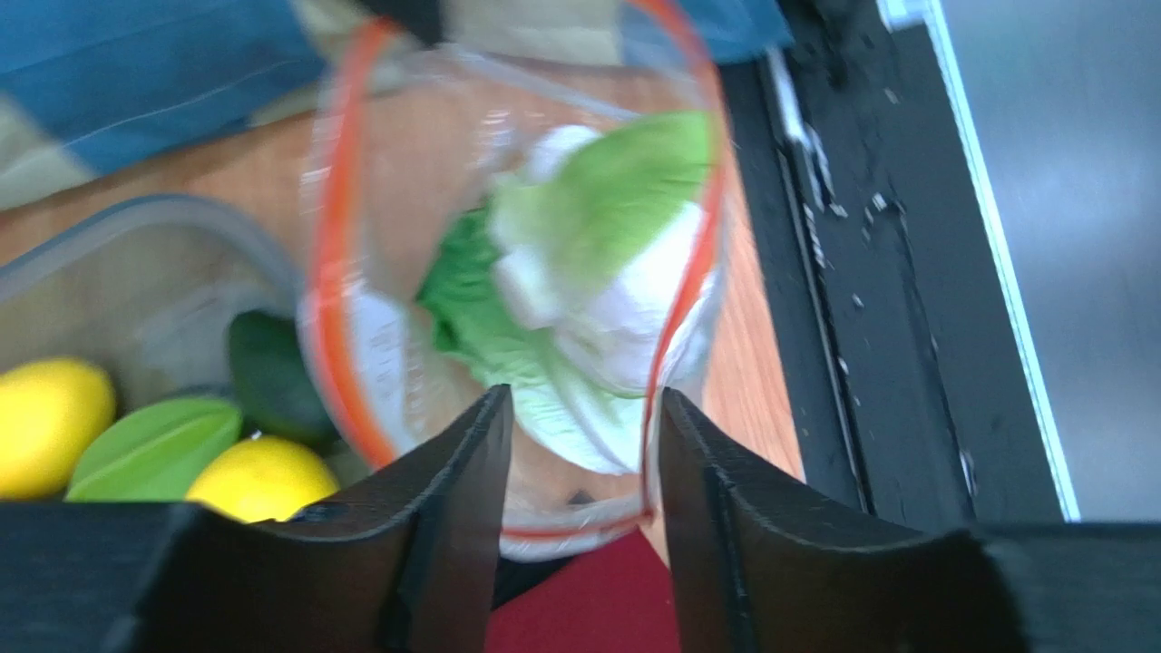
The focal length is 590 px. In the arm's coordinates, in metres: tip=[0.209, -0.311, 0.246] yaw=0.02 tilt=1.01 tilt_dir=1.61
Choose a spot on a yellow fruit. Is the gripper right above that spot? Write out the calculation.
Yellow fruit: at (58, 404)
Going straight down, the gripper lands at: (603, 410)
Gap right in the image ≈ -0.315 m
Gap up in the image ≈ 0.000 m
Image right, in the arm's axes = (cos(yaw), sin(yaw)) = (cos(0.02), sin(0.02)) = (1.000, 0.020)
Image up, in the arm's axes = (-sin(yaw), cos(yaw)) = (-0.020, 1.000)
Move = gap right × image right + gap up × image up = -0.315 × (1.000, 0.020) + 0.000 × (-0.020, 1.000) = (-0.315, -0.006) m
Target = tip + move = (0.209, -0.311) + (-0.315, -0.006) = (-0.106, -0.317) m
Length of the move = √((-0.315)² + (-0.006)²) = 0.315 m
Lined up (within 0.02 m)? 0.315 ≥ 0.02, so no
